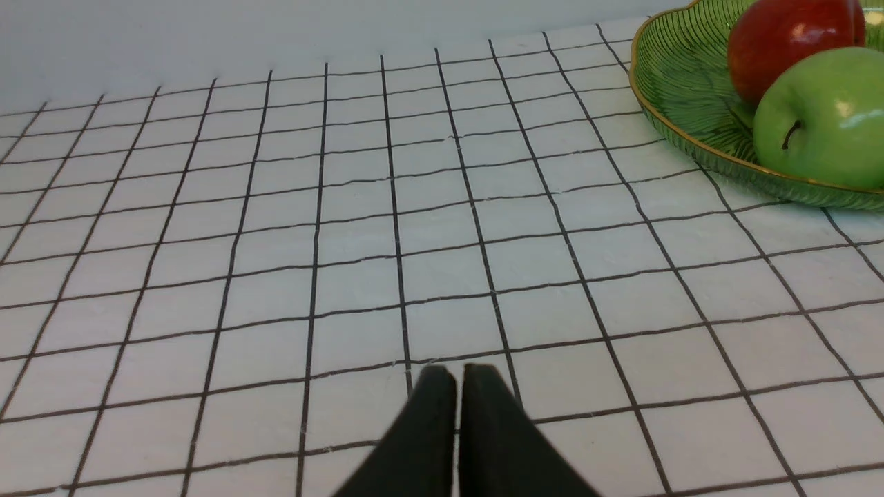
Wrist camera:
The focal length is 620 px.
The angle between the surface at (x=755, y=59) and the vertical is 13 deg.
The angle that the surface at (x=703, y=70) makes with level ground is 17 deg.
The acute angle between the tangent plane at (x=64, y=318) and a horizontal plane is 0 deg.
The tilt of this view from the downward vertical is 48 deg.
